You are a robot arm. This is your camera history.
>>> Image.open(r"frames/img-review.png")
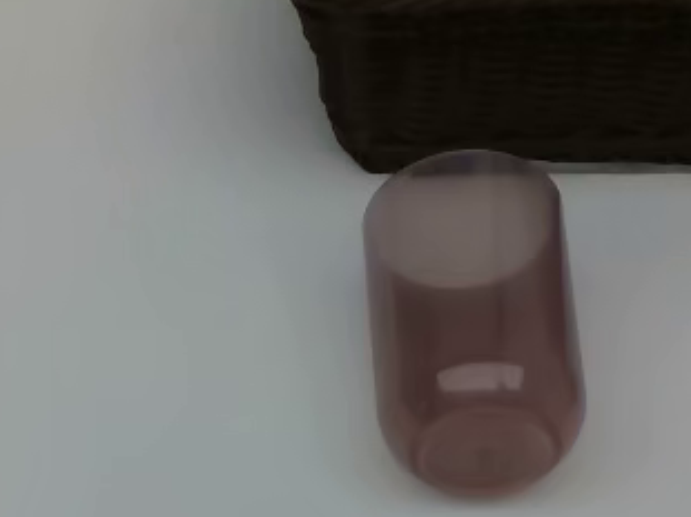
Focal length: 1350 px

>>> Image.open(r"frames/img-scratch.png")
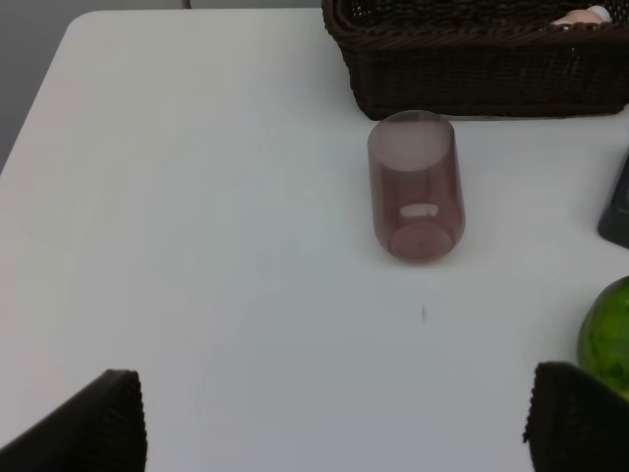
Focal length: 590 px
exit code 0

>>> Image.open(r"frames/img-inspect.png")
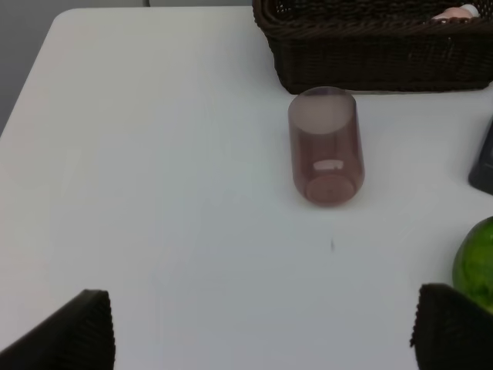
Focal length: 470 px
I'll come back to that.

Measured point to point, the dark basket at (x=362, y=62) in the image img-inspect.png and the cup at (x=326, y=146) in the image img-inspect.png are 120 millimeters apart.
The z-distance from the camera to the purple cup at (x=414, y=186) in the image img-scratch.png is 397 millimeters.
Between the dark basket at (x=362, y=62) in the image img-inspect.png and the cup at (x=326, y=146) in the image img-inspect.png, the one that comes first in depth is the cup.
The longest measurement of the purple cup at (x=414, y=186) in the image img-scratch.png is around 111 millimeters.
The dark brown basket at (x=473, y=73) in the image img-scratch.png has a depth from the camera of 457 millimeters.
